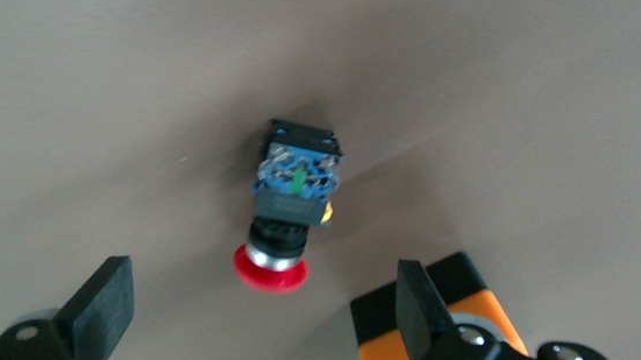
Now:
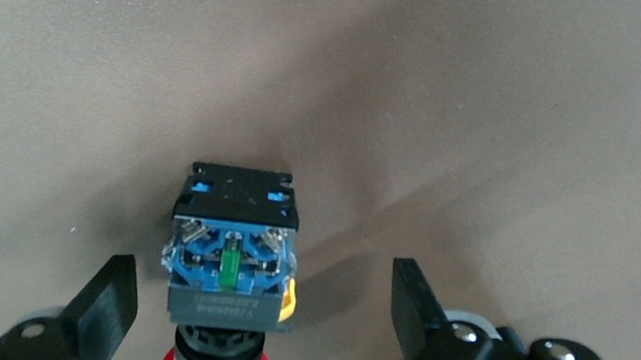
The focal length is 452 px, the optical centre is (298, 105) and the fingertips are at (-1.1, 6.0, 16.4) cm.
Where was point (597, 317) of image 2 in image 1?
[525, 250]
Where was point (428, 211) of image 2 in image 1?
[416, 163]
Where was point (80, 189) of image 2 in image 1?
[193, 130]
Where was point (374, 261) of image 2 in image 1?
[378, 196]
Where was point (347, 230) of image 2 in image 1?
[363, 172]
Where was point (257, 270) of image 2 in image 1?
[314, 184]
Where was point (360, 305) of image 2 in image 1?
[365, 228]
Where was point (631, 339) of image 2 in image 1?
[547, 268]
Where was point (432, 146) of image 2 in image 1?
[421, 119]
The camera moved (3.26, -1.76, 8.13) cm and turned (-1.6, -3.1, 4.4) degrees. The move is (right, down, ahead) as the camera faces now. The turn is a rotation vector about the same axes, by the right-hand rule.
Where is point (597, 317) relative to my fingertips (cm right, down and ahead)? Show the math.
Same point in image 1: (525, 250)
Lens distortion: small
With the camera's turn undone = (525, 250) rotated by (1.6, 3.1, -4.4) degrees = (565, 221)
Disparity in y = 221 - 317 = -96 px
Pixels from centre = 221 - 105 = 116 px
Depth = (focal length * move down - pixels from centre * move ahead) / disparity = (452 * (-1.76) - 116 * 8.13) / (-96) = (-795.52 - 943.08) / (-96) = -1738.6 / (-96) = 18.1 cm
Right of the camera: about 12.1 cm
Down from the camera: about 8.6 cm
Offset = (right, down, depth) - fingertips = (12.1, 8.6, 18.1) - (-1.1, 6.0, 16.4) = (13.2, 2.6, 1.7) cm
Would closing now pinch that exact spot? no
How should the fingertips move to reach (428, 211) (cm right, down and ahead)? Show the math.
Same point in image 1: (416, 163)
Lens distortion: small
With the camera's turn undone = (416, 163) rotated by (1.6, 3.1, -4.4) degrees = (446, 141)
Disparity in y = 141 - 211 = -70 px
Pixels from centre = 141 - 105 = 36 px
Depth = (focal length * move down - pixels from centre * move ahead) / disparity = (452 * (-1.76) - 36 * 8.13) / (-70) = (-795.52 - 292.68) / (-70) = -1088.2 / (-70) = 15.5 cm
Right of the camera = (x - centre x) * depth / focal length = (428 - 298) * 15.5 / 452 = 4.5 cm
Down from the camera = (y - centre y) * depth / focal length = (211 - 105) * 15.5 / 452 = 3.6 cm
Offset = (right, down, depth) - fingertips = (4.5, 3.6, 15.5) - (-1.1, 6.0, 16.4) = (5.6, -2.4, -0.9) cm
Would closing now pinch that exact spot? no
